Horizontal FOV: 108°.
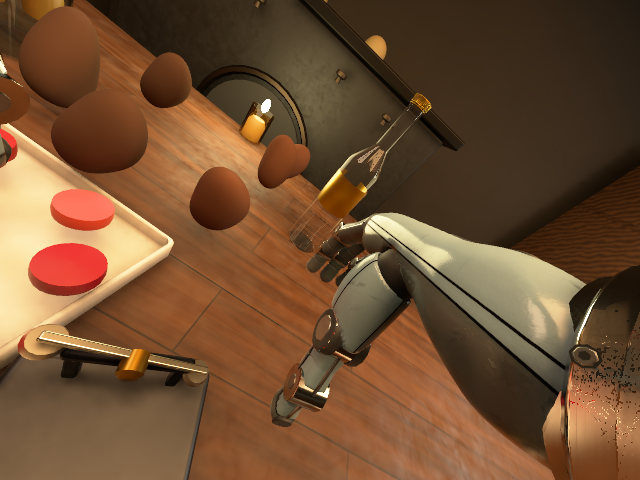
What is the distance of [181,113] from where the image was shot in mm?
767

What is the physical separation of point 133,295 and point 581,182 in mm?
2692

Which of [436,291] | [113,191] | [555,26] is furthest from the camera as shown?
[555,26]

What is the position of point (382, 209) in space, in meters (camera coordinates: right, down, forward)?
(0.563, -0.275, 2.091)

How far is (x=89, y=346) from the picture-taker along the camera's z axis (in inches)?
7.62

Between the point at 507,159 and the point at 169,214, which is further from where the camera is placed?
the point at 507,159

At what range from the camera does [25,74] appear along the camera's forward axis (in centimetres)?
36.3

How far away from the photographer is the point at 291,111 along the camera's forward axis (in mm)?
1174

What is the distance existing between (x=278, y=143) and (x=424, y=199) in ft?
5.640

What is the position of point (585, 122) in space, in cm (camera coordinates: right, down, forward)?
(180.1, -79.7, 157.4)

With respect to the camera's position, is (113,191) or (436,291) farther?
(113,191)

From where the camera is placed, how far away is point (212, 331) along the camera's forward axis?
0.364 metres

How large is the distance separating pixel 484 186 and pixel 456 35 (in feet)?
3.464

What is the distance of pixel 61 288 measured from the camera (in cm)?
22.8

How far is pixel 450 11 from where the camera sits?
142.4 centimetres

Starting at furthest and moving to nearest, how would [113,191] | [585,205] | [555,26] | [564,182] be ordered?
1. [564,182]
2. [585,205]
3. [555,26]
4. [113,191]

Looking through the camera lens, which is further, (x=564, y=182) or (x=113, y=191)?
(x=564, y=182)

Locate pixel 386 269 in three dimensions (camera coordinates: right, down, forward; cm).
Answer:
(3.0, 1.3, 10.3)

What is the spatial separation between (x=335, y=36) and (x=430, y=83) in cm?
93.9

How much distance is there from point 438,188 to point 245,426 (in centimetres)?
206.3

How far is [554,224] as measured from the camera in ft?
5.459

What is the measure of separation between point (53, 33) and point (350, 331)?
1.995 feet

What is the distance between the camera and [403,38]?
59.73 inches
